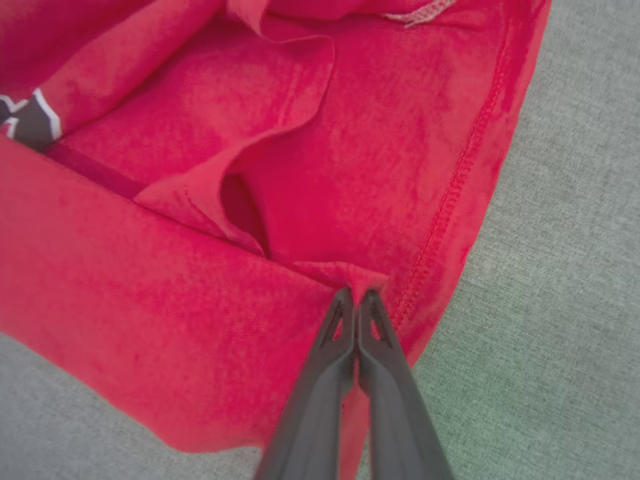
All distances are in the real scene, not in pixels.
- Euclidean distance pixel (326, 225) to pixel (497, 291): 6.8 cm.
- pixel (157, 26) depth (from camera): 12.0 cm.
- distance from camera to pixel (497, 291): 11.6 cm.
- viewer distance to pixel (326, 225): 12.3 cm.
